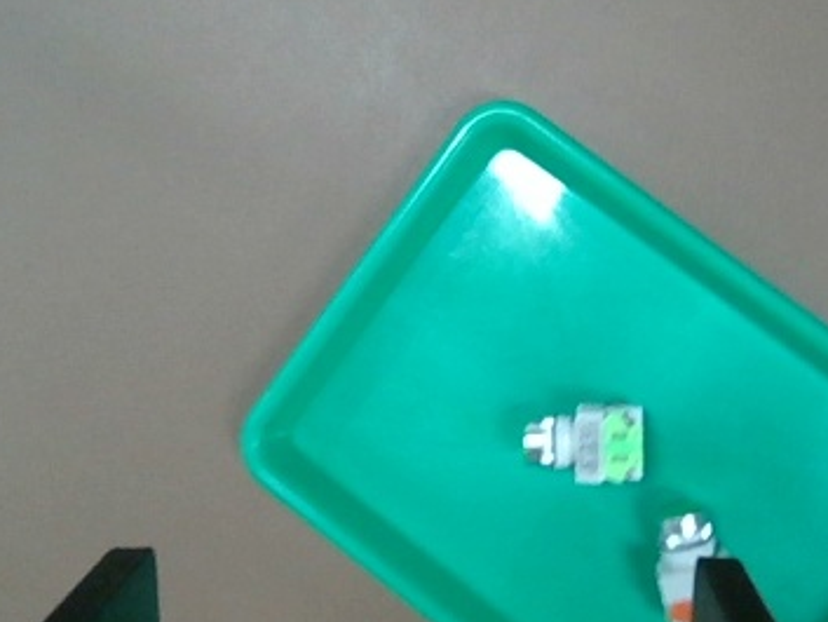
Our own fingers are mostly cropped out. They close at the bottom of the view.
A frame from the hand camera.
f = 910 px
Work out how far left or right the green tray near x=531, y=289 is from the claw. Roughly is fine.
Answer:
4 cm to the right
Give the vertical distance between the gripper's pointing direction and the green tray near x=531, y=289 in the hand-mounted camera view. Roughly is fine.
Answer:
2 cm up
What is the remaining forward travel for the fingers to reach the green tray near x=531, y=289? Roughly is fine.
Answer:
About 34 cm
